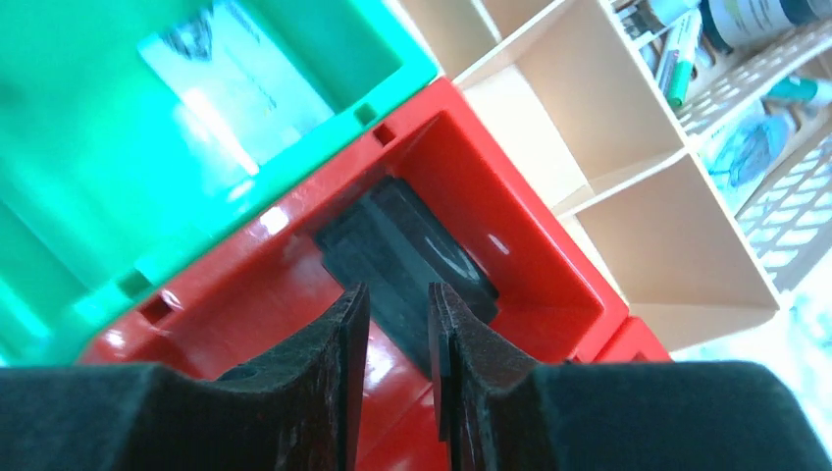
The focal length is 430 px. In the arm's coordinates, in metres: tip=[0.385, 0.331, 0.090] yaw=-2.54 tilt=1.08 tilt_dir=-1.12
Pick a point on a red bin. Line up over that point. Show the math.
Red bin: pixel (549, 255)
Going straight down, the gripper lands at: (366, 298)
Error right in the image ≈ 0.061 m
Error up in the image ≈ 0.015 m
Image right, in the arm's axes = (cos(yaw), sin(yaw)) = (cos(-2.54), sin(-2.54)) = (-0.824, -0.566)
Image up, in the arm's axes = (-sin(yaw), cos(yaw)) = (0.566, -0.824)
Move = error right × image right + error up × image up = 0.061 × (-0.824, -0.566) + 0.015 × (0.566, -0.824) = (-0.042, -0.047) m
Goal = tip + move = (0.385, 0.331) + (-0.042, -0.047) = (0.343, 0.284) m
Length of the move = √((-0.042)² + (-0.047)²) = 0.063 m
Already lined up (within 0.02 m)? 0.063 ≥ 0.02, so no
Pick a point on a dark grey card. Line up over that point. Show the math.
Dark grey card: pixel (432, 245)
Going straight down, the gripper lands at: (366, 298)
Error right in the image ≈ 0.034 m
Error up in the image ≈ 0.029 m
Image right, in the arm's axes = (cos(yaw), sin(yaw)) = (cos(-2.54), sin(-2.54)) = (-0.824, -0.566)
Image up, in the arm's axes = (-sin(yaw), cos(yaw)) = (0.566, -0.824)
Move = error right × image right + error up × image up = 0.034 × (-0.824, -0.566) + 0.029 × (0.566, -0.824) = (-0.012, -0.043) m
Goal = tip + move = (0.385, 0.331) + (-0.012, -0.043) = (0.373, 0.288) m
Length of the move = √((-0.012)² + (-0.043)²) = 0.045 m
Already lined up (within 0.02 m)? 0.045 ≥ 0.02, so no
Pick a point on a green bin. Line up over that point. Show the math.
Green bin: pixel (59, 196)
Going straight down, the gripper lands at: (366, 298)
Error right in the image ≈ -0.136 m
Error up in the image ≈ 0.044 m
Image right, in the arm's axes = (cos(yaw), sin(yaw)) = (cos(-2.54), sin(-2.54)) = (-0.824, -0.566)
Image up, in the arm's axes = (-sin(yaw), cos(yaw)) = (0.566, -0.824)
Move = error right × image right + error up × image up = -0.136 × (-0.824, -0.566) + 0.044 × (0.566, -0.824) = (0.137, 0.041) m
Goal = tip + move = (0.385, 0.331) + (0.137, 0.041) = (0.522, 0.372) m
Length of the move = √(0.137² + 0.041²) = 0.143 m
Already lined up (within 0.02 m)? 0.143 ≥ 0.02, so no
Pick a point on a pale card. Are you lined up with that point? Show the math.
Pale card: pixel (231, 78)
Going straight down, the gripper lands at: (366, 298)
Error right in the image ≈ -0.070 m
Error up in the image ≈ 0.106 m
Image right, in the arm's axes = (cos(yaw), sin(yaw)) = (cos(-2.54), sin(-2.54)) = (-0.824, -0.566)
Image up, in the arm's axes = (-sin(yaw), cos(yaw)) = (0.566, -0.824)
Move = error right × image right + error up × image up = -0.070 × (-0.824, -0.566) + 0.106 × (0.566, -0.824) = (0.118, -0.048) m
Goal = tip + move = (0.385, 0.331) + (0.118, -0.048) = (0.503, 0.283) m
Length of the move = √(0.118² + (-0.048)²) = 0.127 m
Lined up (within 0.02 m)? 0.127 ≥ 0.02, so no
